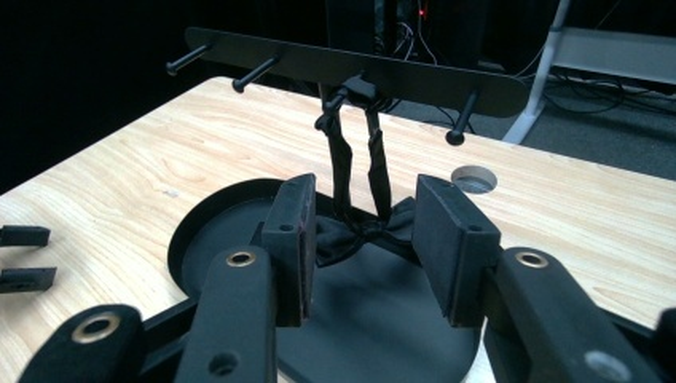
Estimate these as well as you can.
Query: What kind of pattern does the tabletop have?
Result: light wood grain
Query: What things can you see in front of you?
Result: hook rack, bow tie, round tray, table
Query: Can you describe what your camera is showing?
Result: Two dark gripper fingers are on either side of a black bow tie that hangs from a black rack with pegs, above a round black tray on a wooden table.
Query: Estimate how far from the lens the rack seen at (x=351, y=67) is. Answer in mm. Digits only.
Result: 210
